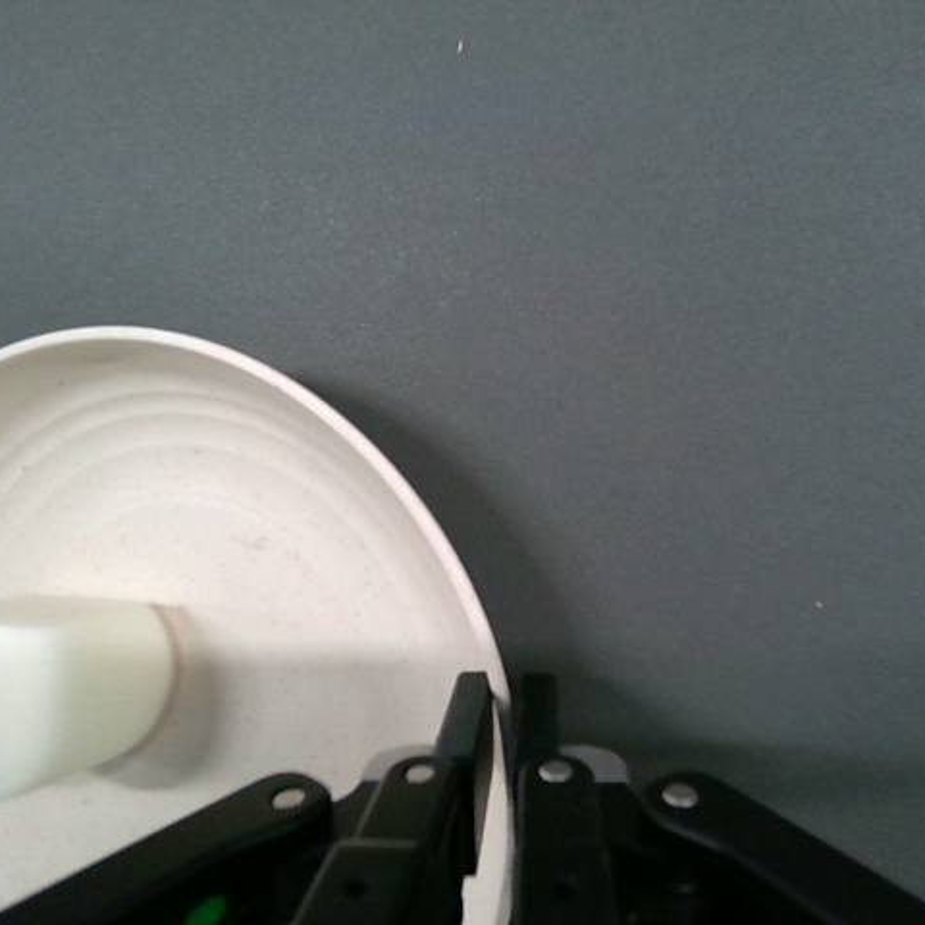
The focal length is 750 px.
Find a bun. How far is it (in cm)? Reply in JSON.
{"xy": [35, 694], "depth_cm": 15.3}
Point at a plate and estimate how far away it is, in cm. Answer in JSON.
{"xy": [209, 521], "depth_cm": 18.6}
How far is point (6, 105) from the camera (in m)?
0.204
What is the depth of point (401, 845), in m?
0.097
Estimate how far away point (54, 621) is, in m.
0.164
